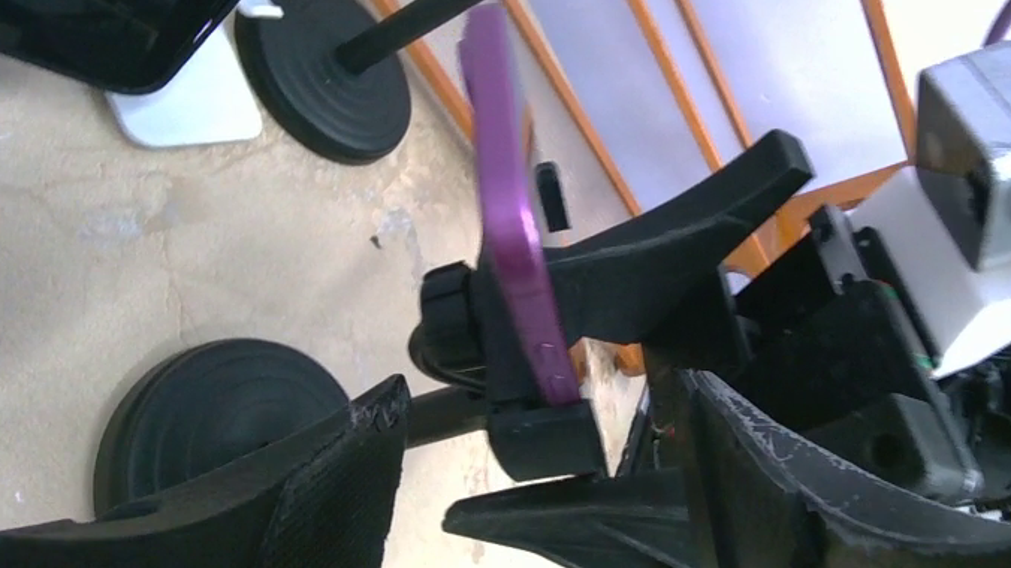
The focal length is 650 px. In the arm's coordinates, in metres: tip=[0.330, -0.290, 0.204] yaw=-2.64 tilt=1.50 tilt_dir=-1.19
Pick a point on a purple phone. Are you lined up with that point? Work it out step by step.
Purple phone: at (510, 233)
Spot straight below the gripper: (137, 508)
Gap right in the picture ≈ -0.051 m (measured in the arm's xy plane; from this camera angle, the point appears right of the landing spot)
Gap up in the picture ≈ -0.002 m
Picture right, in the arm's axes = (cos(yaw), sin(yaw)) = (cos(-2.64), sin(-2.64)) = (-0.877, -0.481)
Picture up, in the arm's axes = (-sin(yaw), cos(yaw)) = (0.481, -0.877)
Move = gap right × picture right + gap up × picture up = -0.051 × (-0.877, -0.481) + (-0.002) × (0.481, -0.877) = (0.044, 0.026) m
Goal = tip + move = (0.330, -0.290) + (0.044, 0.026) = (0.374, -0.264) m
Length of the move = √(0.044² + 0.026²) = 0.051 m
Lined up (within 0.02 m)? 0.051 ≥ 0.02, so no
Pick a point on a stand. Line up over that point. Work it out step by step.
Stand: at (320, 62)
Spot straight below the gripper: (137, 508)
Gap right in the picture ≈ -0.006 m (measured in the arm's xy plane; from this camera angle, the point appears right of the landing spot)
Gap up in the picture ≈ 0.232 m
Picture right, in the arm's axes = (cos(yaw), sin(yaw)) = (cos(-2.64), sin(-2.64)) = (-0.877, -0.481)
Picture up, in the arm's axes = (-sin(yaw), cos(yaw)) = (0.481, -0.877)
Move = gap right × picture right + gap up × picture up = -0.006 × (-0.877, -0.481) + 0.232 × (0.481, -0.877) = (0.117, -0.201) m
Goal = tip + move = (0.330, -0.290) + (0.117, -0.201) = (0.447, -0.491) m
Length of the move = √(0.117² + (-0.201)²) = 0.233 m
Lined up already (within 0.02 m)? 0.233 ≥ 0.02, so no
